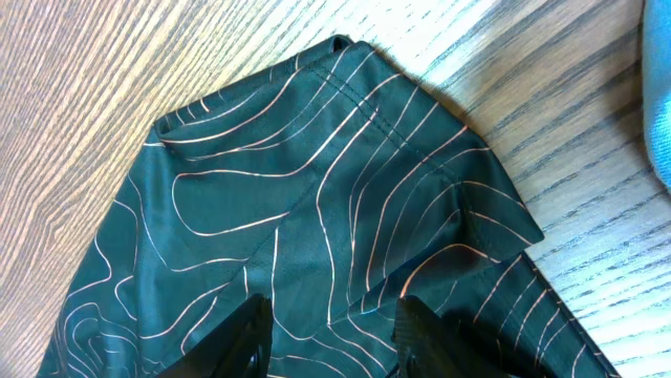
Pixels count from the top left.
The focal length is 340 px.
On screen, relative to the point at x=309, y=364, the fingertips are higher.
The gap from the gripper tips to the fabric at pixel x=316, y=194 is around 2.5 in.
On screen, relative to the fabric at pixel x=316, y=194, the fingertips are lower.
